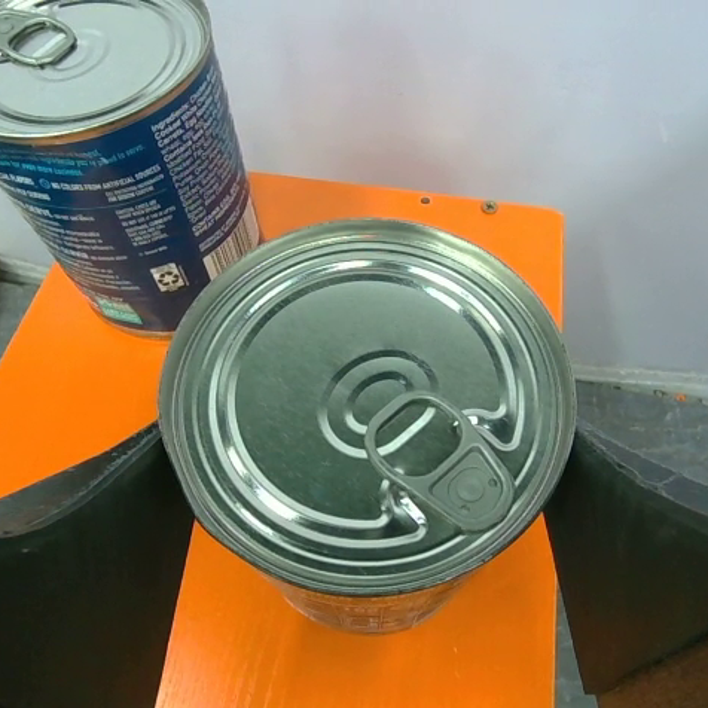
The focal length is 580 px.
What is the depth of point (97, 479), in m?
0.096
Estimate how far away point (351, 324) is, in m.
0.113
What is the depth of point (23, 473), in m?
0.222
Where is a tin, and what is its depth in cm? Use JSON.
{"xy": [89, 104], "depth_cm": 16.5}
